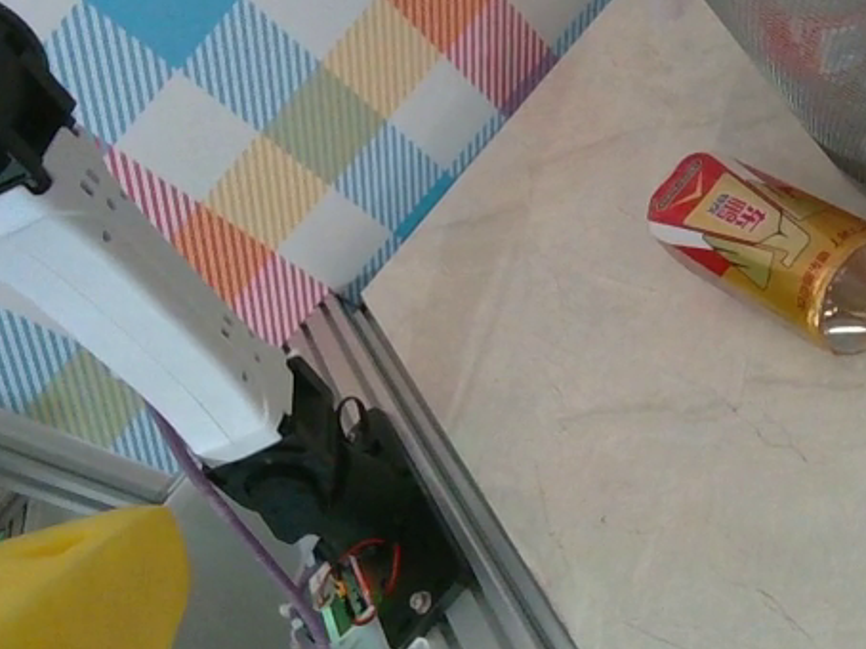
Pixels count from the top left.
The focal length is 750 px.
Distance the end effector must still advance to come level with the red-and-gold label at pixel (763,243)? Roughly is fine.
0.27m.
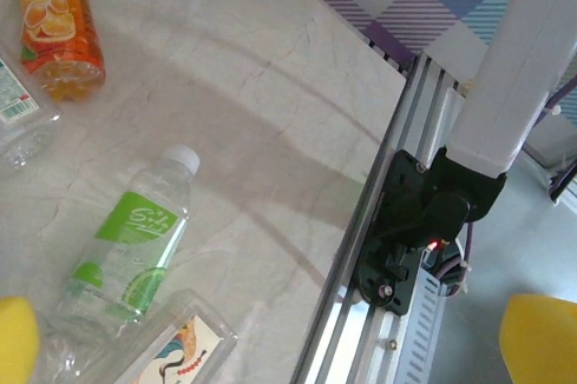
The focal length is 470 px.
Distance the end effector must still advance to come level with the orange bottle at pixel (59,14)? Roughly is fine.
0.30m.
